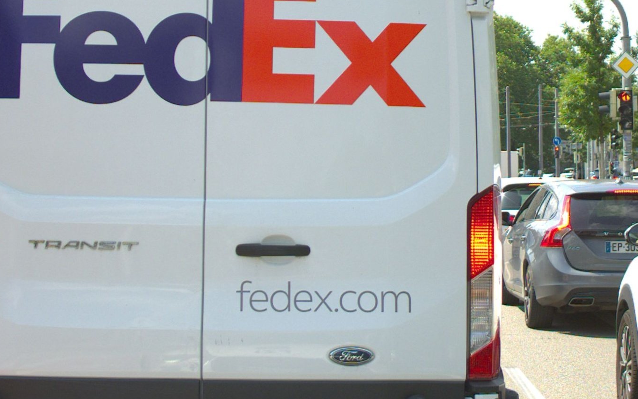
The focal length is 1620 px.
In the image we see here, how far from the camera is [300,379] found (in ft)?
16.8

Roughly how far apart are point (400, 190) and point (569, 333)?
419 inches

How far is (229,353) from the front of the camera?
514 centimetres

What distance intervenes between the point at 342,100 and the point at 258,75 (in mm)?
282

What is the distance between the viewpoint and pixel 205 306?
5148mm

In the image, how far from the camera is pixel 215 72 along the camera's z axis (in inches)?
206

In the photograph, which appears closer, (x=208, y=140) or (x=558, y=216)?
(x=208, y=140)

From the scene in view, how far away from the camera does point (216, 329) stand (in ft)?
16.9

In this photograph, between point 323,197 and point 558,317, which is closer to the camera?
point 323,197

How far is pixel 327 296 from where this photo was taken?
5.13 meters

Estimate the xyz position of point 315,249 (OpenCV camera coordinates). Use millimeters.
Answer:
(-12, 156, 5131)

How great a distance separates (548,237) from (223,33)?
1055cm

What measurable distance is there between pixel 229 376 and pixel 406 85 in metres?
1.09

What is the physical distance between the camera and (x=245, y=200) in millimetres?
5177

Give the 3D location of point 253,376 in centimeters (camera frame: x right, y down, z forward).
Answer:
(-21, 56, 513)

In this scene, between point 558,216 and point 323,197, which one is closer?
point 323,197

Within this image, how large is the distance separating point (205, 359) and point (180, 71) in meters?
0.92

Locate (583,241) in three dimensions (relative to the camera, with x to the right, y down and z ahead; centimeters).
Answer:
(244, 39, 1493)

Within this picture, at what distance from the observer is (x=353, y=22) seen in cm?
522

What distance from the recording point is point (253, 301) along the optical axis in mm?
5150

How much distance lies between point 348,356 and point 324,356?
0.08 m
